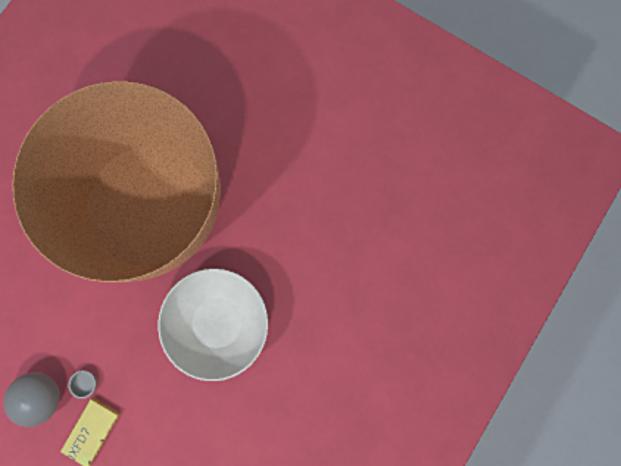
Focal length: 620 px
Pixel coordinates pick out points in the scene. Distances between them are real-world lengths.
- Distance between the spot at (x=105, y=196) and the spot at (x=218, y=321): 26.0 centimeters
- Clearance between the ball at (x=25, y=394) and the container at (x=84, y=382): 1.3 centimeters
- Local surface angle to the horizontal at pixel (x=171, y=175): 0 degrees
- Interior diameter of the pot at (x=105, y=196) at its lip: 24.6 centimeters
